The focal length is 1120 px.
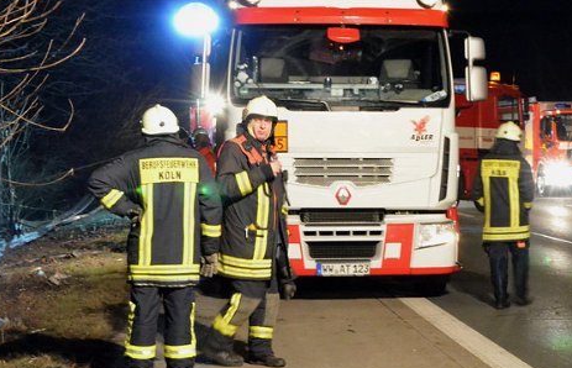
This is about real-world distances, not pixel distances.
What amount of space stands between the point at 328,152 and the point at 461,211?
15.9m

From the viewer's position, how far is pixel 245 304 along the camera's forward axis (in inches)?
318

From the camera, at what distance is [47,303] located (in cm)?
1125

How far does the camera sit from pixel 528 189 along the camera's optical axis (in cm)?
1099

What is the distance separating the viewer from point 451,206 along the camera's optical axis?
11512mm

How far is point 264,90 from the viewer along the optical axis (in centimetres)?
1147

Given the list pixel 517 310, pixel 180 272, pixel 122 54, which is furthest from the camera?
pixel 122 54

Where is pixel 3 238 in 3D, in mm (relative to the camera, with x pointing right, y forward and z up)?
(-6060, 24628, -1180)

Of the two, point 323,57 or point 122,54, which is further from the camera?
point 122,54

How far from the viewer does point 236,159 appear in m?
8.11

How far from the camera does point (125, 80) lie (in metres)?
36.3

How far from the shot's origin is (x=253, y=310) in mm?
8108

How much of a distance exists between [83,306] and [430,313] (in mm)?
3347

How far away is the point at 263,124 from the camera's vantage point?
27.5 feet

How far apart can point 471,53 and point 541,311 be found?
298cm

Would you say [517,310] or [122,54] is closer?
[517,310]

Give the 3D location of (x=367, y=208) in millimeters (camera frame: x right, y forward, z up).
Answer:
(824, 11307, -244)

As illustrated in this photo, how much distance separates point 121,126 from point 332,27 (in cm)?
2765

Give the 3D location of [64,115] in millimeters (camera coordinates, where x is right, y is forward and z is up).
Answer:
(-6295, 32580, 1961)

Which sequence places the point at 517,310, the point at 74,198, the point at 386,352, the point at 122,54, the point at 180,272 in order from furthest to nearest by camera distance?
the point at 74,198
the point at 122,54
the point at 517,310
the point at 386,352
the point at 180,272

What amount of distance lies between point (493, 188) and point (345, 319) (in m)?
1.99

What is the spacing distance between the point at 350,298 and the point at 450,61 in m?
2.77
